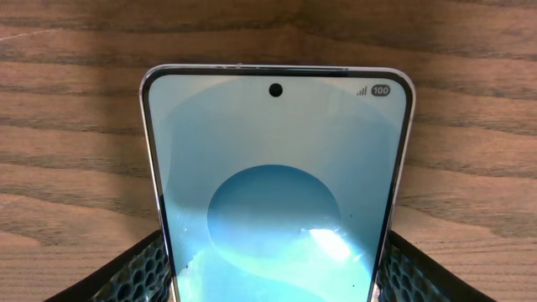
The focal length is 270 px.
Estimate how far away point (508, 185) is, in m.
0.088
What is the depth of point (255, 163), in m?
0.074
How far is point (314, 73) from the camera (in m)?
0.067
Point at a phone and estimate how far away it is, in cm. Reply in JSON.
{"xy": [277, 138], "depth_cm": 7.1}
